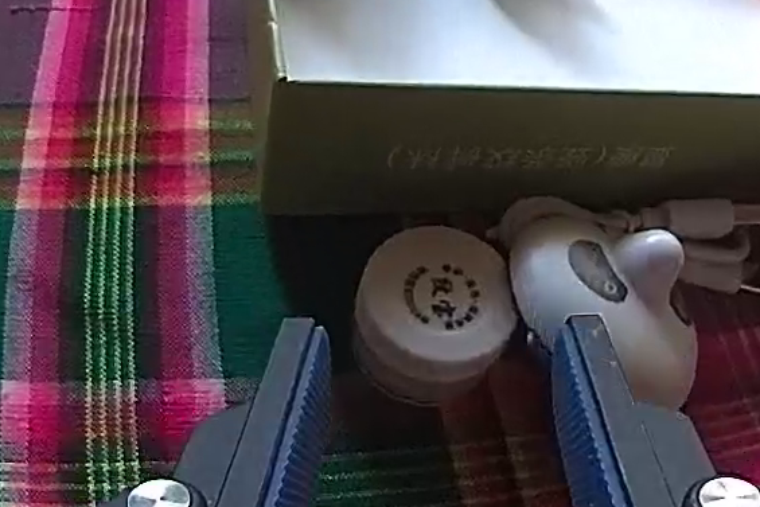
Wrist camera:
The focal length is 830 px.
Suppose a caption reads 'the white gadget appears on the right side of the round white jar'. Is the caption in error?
no
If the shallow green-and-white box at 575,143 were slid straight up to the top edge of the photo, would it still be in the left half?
no
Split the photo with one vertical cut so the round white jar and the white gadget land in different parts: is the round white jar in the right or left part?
left
